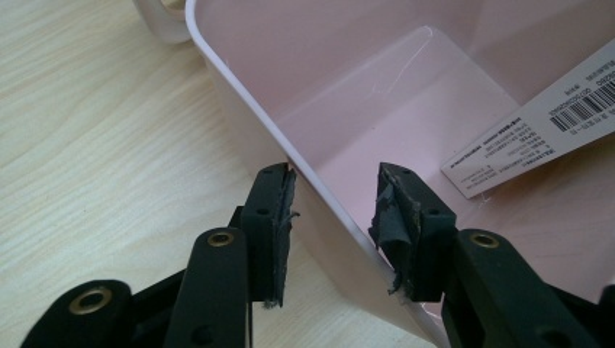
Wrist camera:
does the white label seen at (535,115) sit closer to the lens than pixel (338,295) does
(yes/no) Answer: Yes
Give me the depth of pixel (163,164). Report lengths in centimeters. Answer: 21.7 cm
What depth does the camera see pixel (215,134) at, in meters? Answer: 0.228 m
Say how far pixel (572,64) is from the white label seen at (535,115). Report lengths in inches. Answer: 3.6 in
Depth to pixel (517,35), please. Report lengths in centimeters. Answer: 22.8 cm
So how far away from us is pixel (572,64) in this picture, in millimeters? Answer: 210 mm
